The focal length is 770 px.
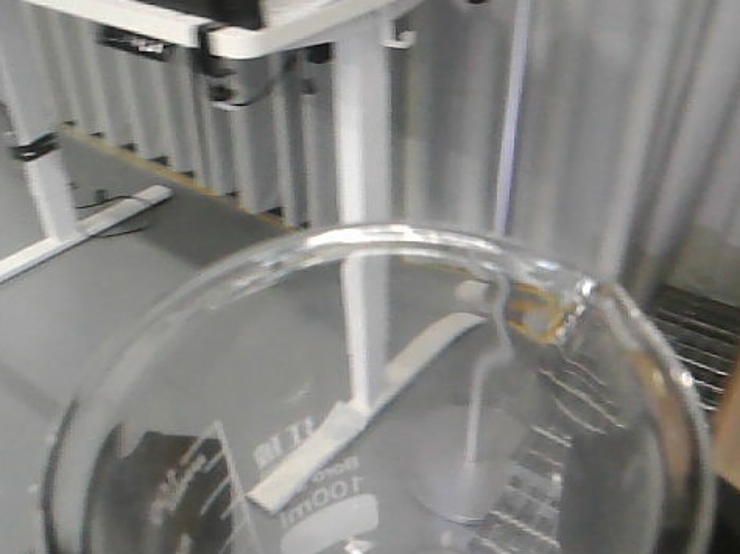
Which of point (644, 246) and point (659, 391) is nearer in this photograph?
point (659, 391)

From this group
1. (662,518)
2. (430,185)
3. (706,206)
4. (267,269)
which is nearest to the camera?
(662,518)

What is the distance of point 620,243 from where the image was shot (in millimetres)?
1481

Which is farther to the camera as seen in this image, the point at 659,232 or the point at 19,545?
the point at 659,232

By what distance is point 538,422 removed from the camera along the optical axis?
12.4cm

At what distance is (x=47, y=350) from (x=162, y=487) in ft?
5.911

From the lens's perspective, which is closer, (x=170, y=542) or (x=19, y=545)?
(x=170, y=542)

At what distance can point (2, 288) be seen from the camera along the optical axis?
1963mm

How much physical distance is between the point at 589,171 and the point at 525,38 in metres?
0.591

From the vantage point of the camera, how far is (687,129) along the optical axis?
1389mm

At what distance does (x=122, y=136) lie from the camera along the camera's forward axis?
2515mm

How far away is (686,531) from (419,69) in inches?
62.55

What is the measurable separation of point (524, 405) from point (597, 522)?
0.081ft

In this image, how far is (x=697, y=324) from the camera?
1.508 metres

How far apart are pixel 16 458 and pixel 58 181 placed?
799 millimetres

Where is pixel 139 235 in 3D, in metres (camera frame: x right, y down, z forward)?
(-0.630, -0.113, 2.147)

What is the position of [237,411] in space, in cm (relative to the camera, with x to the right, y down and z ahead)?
(-2.1, 2.1, 12.2)

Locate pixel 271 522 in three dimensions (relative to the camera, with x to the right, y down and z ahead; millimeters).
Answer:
(-15, 38, 121)

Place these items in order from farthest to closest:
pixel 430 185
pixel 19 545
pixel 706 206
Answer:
pixel 430 185
pixel 706 206
pixel 19 545

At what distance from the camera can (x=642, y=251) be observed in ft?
5.064

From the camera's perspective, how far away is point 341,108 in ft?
3.824

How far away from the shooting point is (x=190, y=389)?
111 mm

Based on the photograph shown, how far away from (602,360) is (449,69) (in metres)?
1.521
